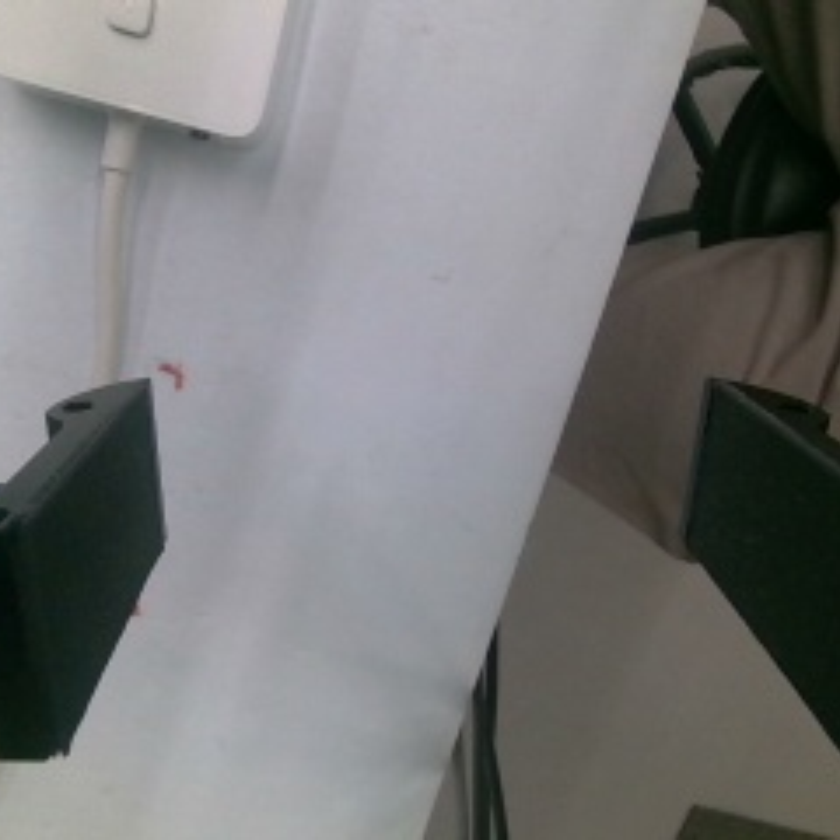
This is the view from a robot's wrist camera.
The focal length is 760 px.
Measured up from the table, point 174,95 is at 3.0 cm.
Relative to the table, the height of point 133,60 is 3.1 cm.
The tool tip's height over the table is 16.8 cm.
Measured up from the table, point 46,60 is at 3.1 cm.
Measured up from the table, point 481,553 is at 0.0 cm.
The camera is 27.5 cm above the table.
